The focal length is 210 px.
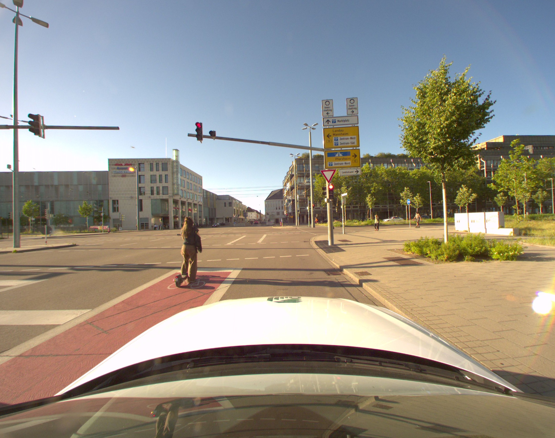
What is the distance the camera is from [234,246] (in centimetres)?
1165

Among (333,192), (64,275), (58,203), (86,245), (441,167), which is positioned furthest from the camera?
(58,203)

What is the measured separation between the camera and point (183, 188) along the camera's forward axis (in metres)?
70.3

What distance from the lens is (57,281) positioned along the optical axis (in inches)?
208

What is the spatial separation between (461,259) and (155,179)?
70.7 m

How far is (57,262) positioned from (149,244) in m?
5.55

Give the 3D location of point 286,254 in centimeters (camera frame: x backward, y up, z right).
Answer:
(-882, -153, 22)

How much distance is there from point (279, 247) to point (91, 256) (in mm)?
8429

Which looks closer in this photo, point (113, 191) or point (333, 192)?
point (333, 192)

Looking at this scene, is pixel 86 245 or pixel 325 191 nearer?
pixel 86 245

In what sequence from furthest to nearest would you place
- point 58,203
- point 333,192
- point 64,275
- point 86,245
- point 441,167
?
1. point 58,203
2. point 333,192
3. point 86,245
4. point 441,167
5. point 64,275

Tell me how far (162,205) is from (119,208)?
37.3ft

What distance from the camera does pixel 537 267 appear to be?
4916 mm

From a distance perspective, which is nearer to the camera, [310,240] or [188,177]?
[310,240]

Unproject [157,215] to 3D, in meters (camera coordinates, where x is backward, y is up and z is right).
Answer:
(-61.69, 0.72, -36.95)

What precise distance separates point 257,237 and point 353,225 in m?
16.9

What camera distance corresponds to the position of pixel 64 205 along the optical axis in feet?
195

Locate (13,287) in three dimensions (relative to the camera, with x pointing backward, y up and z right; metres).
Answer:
(-4.82, -1.60, -6.23)

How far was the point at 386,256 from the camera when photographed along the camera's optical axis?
7400mm

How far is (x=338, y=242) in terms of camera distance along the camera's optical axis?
1212 cm

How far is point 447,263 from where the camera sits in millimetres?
5830

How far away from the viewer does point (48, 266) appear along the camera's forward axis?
275 inches

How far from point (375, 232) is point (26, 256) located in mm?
21299
